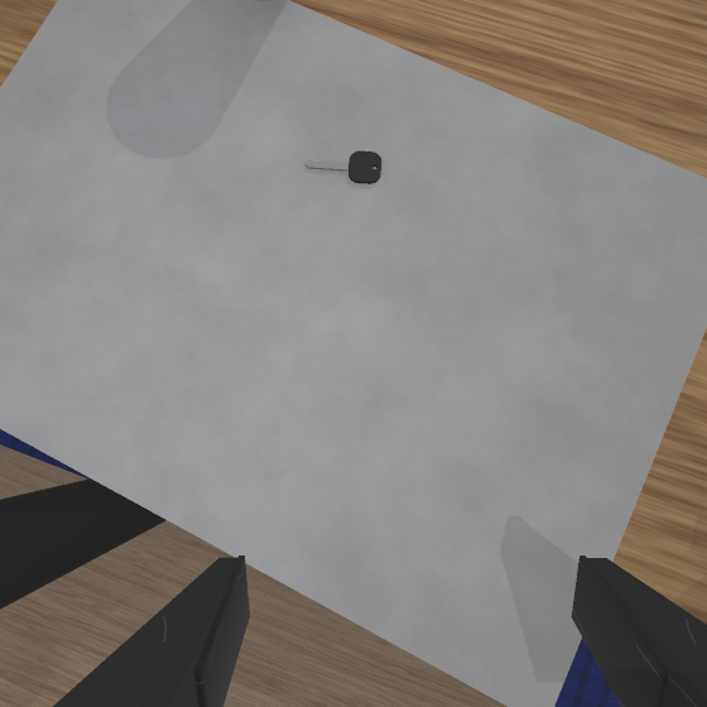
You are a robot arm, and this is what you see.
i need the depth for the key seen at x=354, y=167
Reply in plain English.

Seen from the camera, the key seen at x=354, y=167 lies at a depth of 12.9 in.

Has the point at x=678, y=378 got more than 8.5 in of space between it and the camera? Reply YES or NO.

YES.

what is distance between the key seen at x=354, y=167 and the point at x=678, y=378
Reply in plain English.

The straight-line distance between the key seen at x=354, y=167 and the point at x=678, y=378 is 10.7 in.

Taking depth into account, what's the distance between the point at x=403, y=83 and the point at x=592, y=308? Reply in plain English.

The direct distance between the point at x=403, y=83 and the point at x=592, y=308 works out to 8.7 in.

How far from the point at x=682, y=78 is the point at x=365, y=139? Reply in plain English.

The direct distance between the point at x=365, y=139 and the point at x=682, y=78 works out to 9.7 in.

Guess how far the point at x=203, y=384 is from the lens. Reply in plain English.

From the viewpoint of this photo, the point at x=203, y=384 is 12.2 in away.

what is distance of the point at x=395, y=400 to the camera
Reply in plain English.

The depth at the point at x=395, y=400 is 12.0 in.

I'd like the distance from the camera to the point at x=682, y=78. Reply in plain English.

The depth at the point at x=682, y=78 is 13.2 in.

